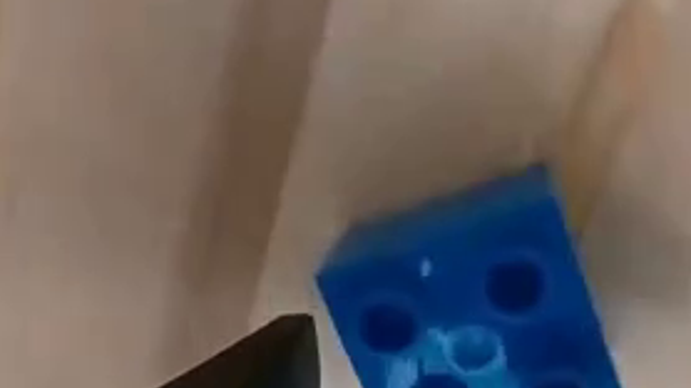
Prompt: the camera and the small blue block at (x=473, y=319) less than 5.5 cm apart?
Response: no

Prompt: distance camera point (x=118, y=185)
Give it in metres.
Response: 0.122 m

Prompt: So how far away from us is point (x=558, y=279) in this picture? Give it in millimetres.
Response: 94 mm

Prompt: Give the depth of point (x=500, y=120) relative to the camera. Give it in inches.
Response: 4.3 in

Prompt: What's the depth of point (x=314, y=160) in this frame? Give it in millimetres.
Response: 116 mm

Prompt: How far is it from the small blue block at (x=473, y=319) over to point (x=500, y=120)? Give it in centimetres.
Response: 2.8 cm

